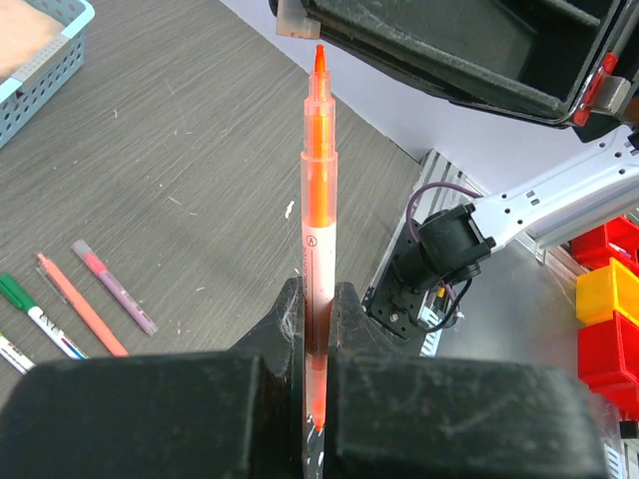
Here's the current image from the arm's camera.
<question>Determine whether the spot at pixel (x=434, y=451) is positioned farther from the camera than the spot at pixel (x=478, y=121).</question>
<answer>no</answer>
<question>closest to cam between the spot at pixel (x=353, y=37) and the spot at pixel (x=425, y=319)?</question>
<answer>the spot at pixel (x=353, y=37)</answer>
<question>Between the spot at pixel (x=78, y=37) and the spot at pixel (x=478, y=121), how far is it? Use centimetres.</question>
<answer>61.8 centimetres</answer>
